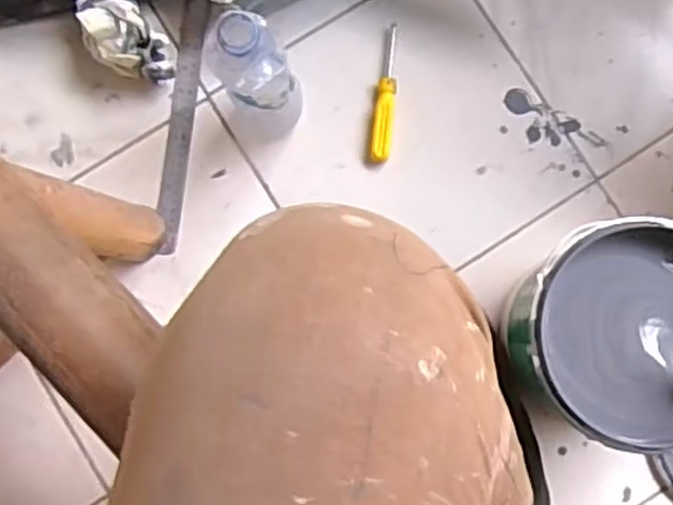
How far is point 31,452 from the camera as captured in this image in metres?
0.807

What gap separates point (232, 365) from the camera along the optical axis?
274 millimetres

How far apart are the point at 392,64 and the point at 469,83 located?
0.282ft

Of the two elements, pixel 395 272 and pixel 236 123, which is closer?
pixel 395 272

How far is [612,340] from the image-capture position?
1.968 ft

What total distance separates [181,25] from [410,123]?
0.881ft

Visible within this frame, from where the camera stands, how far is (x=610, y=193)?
77.7 centimetres

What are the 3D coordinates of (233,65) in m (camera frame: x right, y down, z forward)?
(-0.082, -0.152, 0.617)

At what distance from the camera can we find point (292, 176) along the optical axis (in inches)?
31.16

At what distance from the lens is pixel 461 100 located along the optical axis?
0.804m

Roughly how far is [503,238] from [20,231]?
0.474 metres

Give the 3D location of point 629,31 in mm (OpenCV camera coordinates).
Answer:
(318, -238, 786)

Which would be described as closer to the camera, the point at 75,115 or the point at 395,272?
the point at 395,272

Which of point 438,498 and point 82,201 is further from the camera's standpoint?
point 82,201

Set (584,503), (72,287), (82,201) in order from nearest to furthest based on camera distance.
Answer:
(72,287)
(82,201)
(584,503)

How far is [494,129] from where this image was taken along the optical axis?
79.3 cm

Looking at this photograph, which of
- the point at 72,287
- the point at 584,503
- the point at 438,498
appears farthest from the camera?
the point at 584,503

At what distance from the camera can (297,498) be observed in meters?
0.261

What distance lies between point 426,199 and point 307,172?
12.9 centimetres

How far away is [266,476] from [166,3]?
0.674 meters

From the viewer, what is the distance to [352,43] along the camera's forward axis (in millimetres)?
809

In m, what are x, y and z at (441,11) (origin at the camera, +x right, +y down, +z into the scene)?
(0.118, -0.264, 0.816)

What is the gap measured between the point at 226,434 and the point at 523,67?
0.643m
